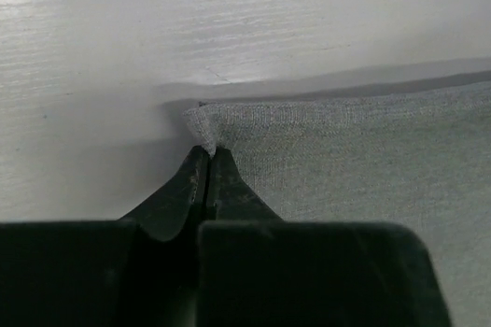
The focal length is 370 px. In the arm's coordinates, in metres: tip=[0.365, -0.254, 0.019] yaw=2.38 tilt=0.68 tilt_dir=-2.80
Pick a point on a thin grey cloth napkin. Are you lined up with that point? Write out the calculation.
Thin grey cloth napkin: pixel (427, 162)
Spot straight below the gripper: (207, 147)
Gap right in the picture ≈ 0.123 m
Gap up in the picture ≈ -0.025 m
Picture right, in the arm's axes = (cos(yaw), sin(yaw)) = (cos(2.38), sin(2.38)) = (-0.724, 0.690)
Picture up, in the arm's axes = (-sin(yaw), cos(yaw)) = (-0.690, -0.724)
Move = gap right × picture right + gap up × picture up = 0.123 × (-0.724, 0.690) + (-0.025) × (-0.690, -0.724) = (-0.072, 0.103) m
New position = tip + move = (0.365, -0.254) + (-0.072, 0.103) = (0.293, -0.151) m
Distance to move = √((-0.072)² + 0.103²) = 0.126 m
Lined up (within 0.02 m)? 0.126 ≥ 0.02, so no
